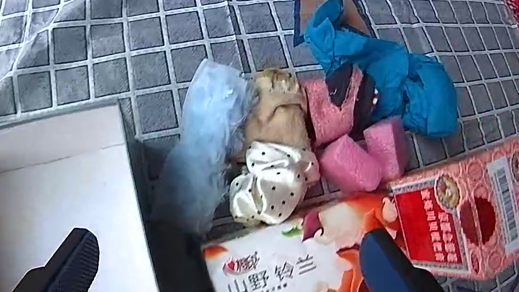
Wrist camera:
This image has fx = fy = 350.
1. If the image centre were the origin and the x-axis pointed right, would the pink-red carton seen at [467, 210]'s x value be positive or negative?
positive
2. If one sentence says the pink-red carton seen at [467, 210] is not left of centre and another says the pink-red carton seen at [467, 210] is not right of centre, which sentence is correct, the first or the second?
the first
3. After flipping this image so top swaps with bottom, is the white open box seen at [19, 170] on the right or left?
left
